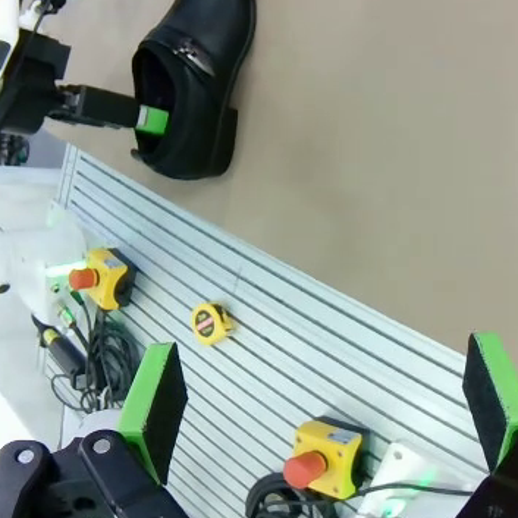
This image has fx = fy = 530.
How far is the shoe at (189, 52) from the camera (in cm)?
52.5
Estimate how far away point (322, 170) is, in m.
0.483
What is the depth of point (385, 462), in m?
0.572
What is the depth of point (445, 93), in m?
0.415
